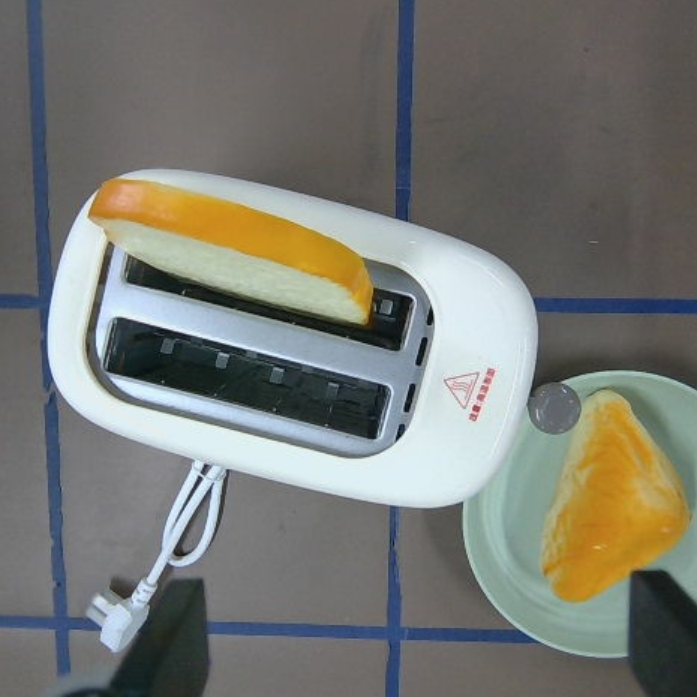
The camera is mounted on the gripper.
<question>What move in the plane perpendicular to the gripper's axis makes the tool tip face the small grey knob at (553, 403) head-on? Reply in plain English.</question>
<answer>Slide 78 mm to the right and 8 mm up.</answer>
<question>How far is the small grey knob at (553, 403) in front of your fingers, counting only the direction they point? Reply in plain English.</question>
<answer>171 mm forward.</answer>
